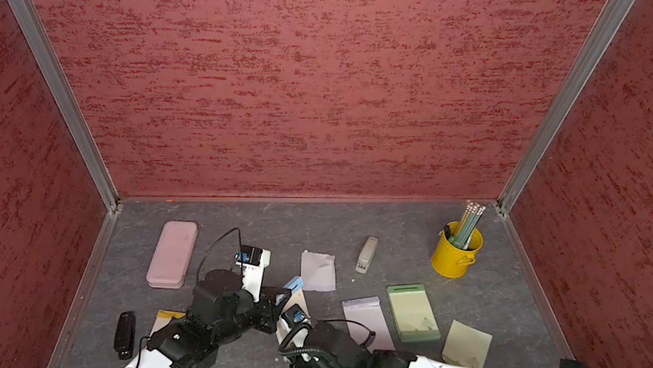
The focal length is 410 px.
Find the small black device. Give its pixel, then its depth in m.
(127, 323), 0.941 m
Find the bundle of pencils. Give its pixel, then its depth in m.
(472, 213), 0.979 m
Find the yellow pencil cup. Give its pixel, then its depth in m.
(449, 261), 1.018 m
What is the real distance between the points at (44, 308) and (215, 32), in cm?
72.4
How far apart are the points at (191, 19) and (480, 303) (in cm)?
93.0
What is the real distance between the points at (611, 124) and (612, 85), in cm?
8.4
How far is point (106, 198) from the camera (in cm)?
123.6
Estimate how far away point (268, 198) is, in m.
1.265
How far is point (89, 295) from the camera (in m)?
1.046
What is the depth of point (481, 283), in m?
1.057
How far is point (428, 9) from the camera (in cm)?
84.2
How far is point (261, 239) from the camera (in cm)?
115.2
